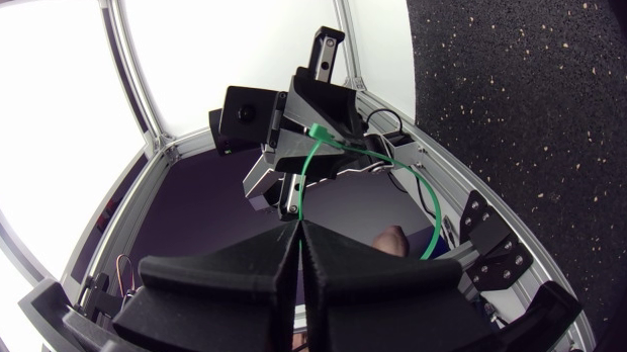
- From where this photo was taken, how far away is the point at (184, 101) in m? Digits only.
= 0.69
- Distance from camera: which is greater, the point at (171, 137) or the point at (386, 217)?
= point at (386, 217)
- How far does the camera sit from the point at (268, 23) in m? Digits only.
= 0.61
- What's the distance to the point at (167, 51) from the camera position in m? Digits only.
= 0.58
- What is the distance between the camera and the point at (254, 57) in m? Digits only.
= 0.67
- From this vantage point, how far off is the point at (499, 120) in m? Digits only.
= 0.23
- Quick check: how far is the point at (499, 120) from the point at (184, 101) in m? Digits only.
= 0.87
